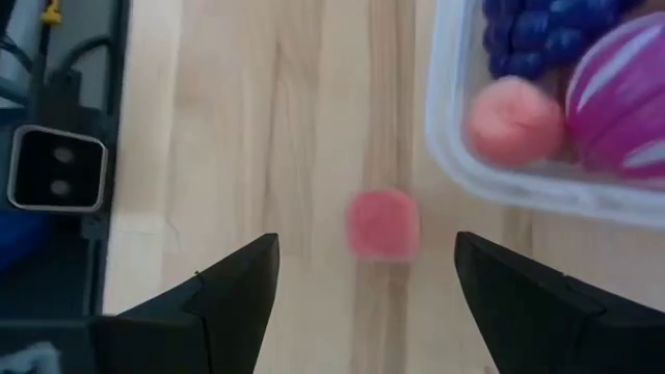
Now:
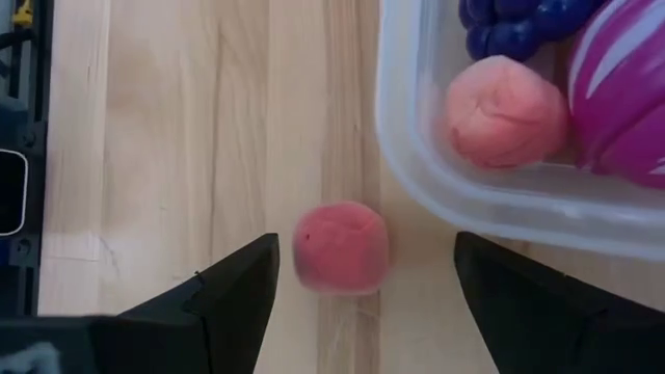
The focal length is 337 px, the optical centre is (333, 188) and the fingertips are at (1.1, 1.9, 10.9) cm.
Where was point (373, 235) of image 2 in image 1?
[405, 217]
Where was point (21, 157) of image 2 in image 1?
[99, 145]
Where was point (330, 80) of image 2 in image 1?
[373, 86]
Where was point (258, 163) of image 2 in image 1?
[308, 155]
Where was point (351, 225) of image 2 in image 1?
[388, 209]
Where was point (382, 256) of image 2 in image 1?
[414, 232]
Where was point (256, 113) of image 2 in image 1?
[307, 112]
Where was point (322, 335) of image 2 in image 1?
[360, 296]
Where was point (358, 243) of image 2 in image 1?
[392, 224]
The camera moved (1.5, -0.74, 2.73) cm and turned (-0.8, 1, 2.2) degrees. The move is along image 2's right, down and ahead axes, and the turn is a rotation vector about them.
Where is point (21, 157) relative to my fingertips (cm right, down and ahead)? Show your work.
Same point in image 1: (99, 145)
Lens distortion: small
With the camera's turn undone = (99, 145) rotated by (0.8, -1, -2.2) degrees = (88, 149)
Disparity in x = 88 - 21 = 67 px
Pixels from centre = 88 - 333 = -245 px
Depth = (focal length × move right - pixels from centre × move ahead) / disparity = (337 × 1.5 - (-245) × 2.73) / 67 = (505.5 - (-668.85)) / 67 = 1174.35 / 67 = 17.5 cm
Right of the camera ≈ -16.4 cm
Down from the camera ≈ -1.7 cm
Offset = (right, down, depth) - fingertips = (-16.4, -1.7, 17.5) - (1.1, 1.9, 10.9) = (-17.5, -3.6, 6.6) cm
Would the fingertips close on that exact spot? no
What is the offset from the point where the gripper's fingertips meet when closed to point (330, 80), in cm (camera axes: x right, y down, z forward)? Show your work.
Same point in image 1: (373, 86)
Lens distortion: small
With the camera's turn undone = (373, 86) rotated by (0.8, -1, -2.2) degrees = (363, 80)
Disparity in x = 363 - 330 = 33 px
Pixels from centre = 363 - 333 = 30 px
Depth = (focal length × move right - pixels from centre × move ahead) / disparity = (337 × 1.5 - 30 × 2.73) / 33 = (505.5 - 81.9) / 33 = 423.6 / 33 = 12.8 cm
Right of the camera = (x - centre x) × depth / focal length = (330 - 333) × 12.8 / 337 = -0.1 cm
Down from the camera = (y - centre y) × depth / focal length = (80 - 188) × 12.8 / 337 = -4.1 cm
Offset = (right, down, depth) - fingertips = (-0.1, -4.1, 12.8) - (1.1, 1.9, 10.9) = (-1.2, -6.0, 1.9) cm
Would the fingertips close on that exact spot? no
